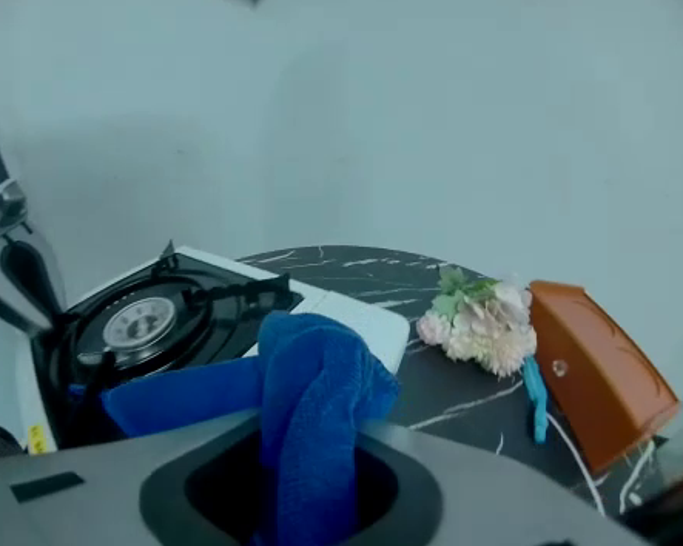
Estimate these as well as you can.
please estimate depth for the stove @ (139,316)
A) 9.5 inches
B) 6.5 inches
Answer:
B
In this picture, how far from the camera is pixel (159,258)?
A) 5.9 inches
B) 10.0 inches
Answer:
B
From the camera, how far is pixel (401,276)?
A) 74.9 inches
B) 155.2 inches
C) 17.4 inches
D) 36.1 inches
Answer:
C
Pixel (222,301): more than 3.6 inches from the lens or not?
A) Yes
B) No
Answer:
A
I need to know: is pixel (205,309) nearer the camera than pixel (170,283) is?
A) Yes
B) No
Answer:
A
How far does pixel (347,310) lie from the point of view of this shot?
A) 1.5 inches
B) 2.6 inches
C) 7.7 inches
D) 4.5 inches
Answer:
C
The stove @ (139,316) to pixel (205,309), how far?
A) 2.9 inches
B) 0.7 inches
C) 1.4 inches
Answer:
A
